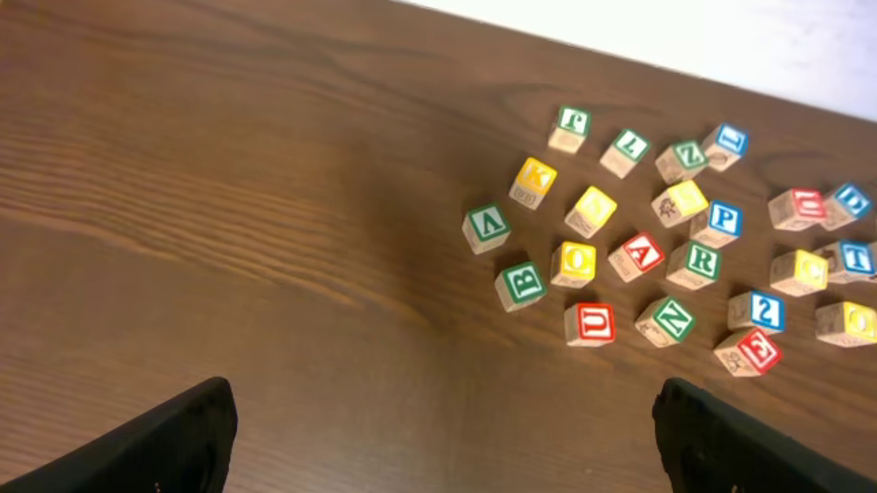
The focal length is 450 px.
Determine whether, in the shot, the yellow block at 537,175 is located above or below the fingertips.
above
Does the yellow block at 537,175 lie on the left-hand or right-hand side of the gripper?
right
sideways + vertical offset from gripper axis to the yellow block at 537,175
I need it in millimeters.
87 mm to the right, 48 mm down
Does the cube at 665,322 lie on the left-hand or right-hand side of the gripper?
right
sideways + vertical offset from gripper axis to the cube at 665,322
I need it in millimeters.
184 mm to the right, 145 mm down
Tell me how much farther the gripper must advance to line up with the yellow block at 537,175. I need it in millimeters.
321 mm
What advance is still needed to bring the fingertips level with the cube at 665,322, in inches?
9.1 in
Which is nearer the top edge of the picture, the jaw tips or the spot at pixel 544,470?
the jaw tips
